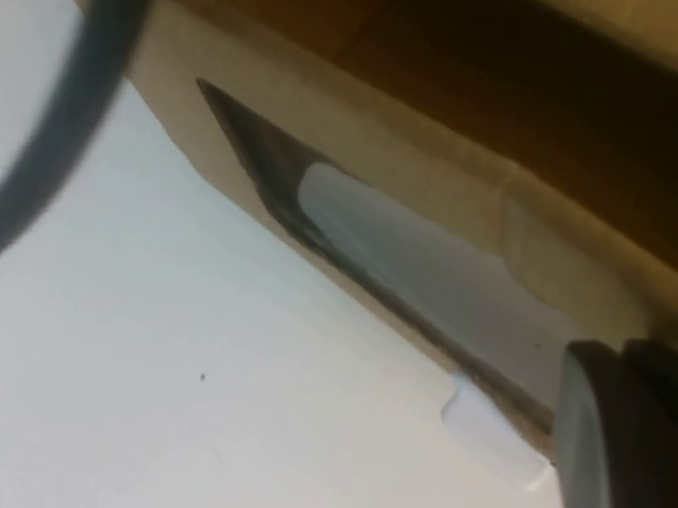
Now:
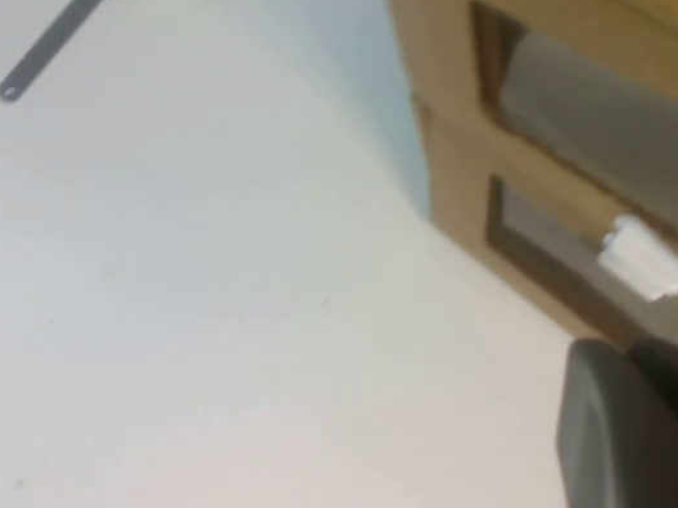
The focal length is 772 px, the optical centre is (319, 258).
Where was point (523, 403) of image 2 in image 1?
[449, 486]
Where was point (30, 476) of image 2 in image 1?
out of view
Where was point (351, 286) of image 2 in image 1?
[236, 350]
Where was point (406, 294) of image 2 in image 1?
[302, 355]
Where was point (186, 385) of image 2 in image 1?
[38, 492]
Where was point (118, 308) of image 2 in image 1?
out of view
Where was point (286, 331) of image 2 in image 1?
[160, 413]
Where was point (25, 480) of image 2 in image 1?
out of view
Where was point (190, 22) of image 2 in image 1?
[36, 38]
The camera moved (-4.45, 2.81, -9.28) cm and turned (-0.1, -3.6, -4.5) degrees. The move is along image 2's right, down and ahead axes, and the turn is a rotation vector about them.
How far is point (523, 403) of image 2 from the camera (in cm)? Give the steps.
In image 1: (449, 486)
Lens distortion: small
Without the rotation = (449, 486) rotated by (0.1, 3.6, 4.5) degrees = (481, 499)
Parallax in y = 499 - 403 = 96 px
Pixels from centre = 499 - 258 = 241 px
Depth = (focal length * move down - pixels from centre * move ahead) / parallax = (772 * 2.81 - 241 * (-9.28)) / 96 = (2169.32 - (-2236.48)) / 96 = 4405.8 / 96 = 45.9 cm
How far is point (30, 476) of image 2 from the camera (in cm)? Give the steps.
In image 1: out of view, so can't triangulate
Estimated depth: about 52.1 cm
